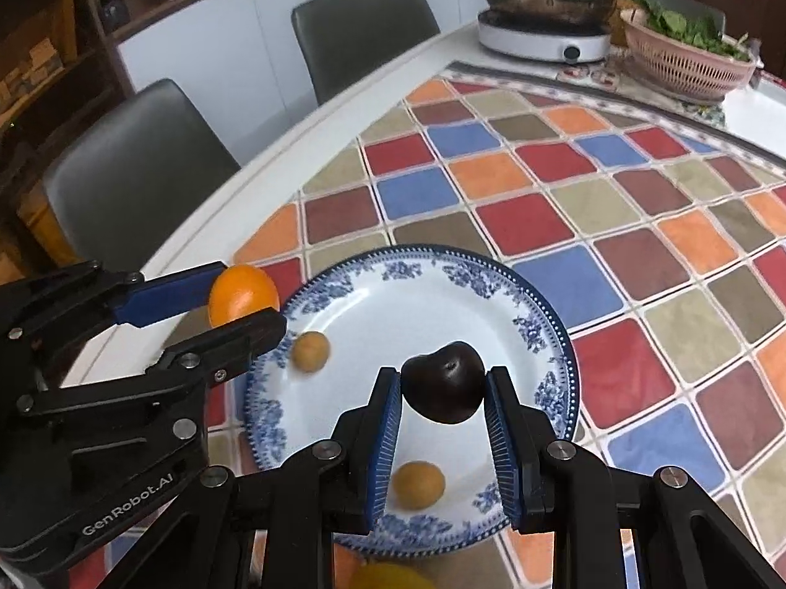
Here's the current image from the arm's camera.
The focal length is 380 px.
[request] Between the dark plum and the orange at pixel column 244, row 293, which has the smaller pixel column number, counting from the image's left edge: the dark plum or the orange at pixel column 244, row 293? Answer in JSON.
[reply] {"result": "the orange"}
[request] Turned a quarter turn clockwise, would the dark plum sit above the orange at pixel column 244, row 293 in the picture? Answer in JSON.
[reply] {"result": "no"}
